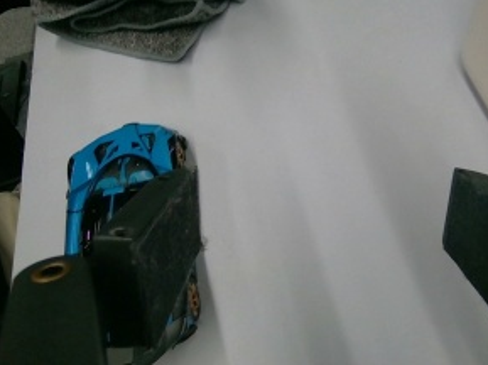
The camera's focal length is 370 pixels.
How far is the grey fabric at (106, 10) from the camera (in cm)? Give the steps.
Actual span ≈ 15.3 cm
Edge pixels: (32, 10), (223, 10)
Span in the image = 223 - 32 = 191 px
Depth = focal length · actual span / span in the image = 370 · 15.3 / 191 = 29.6 cm
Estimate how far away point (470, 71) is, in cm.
25.8
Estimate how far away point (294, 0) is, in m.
0.33
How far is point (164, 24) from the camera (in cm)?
29.3
